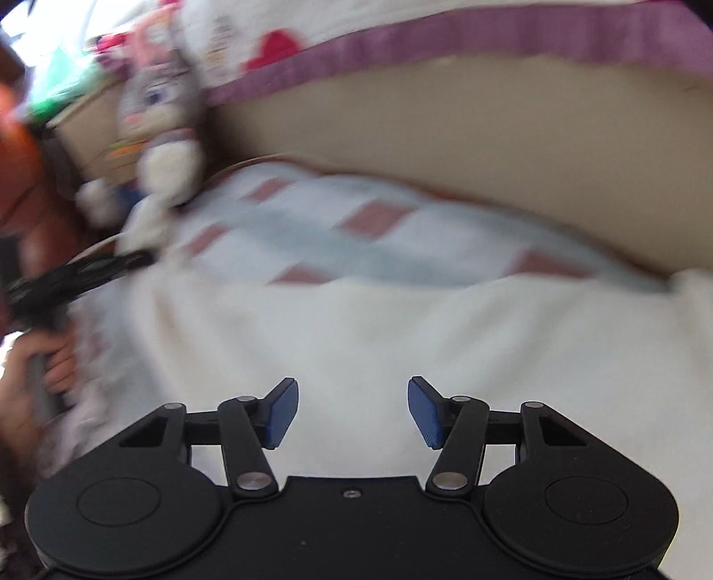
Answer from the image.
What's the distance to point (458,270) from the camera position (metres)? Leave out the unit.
0.279
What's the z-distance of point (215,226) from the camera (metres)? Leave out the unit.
0.473
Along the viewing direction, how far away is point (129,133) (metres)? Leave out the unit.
0.489
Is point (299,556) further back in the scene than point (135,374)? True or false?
false
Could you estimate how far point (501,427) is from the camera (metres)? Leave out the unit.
0.083
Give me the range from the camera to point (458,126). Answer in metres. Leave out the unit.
0.294
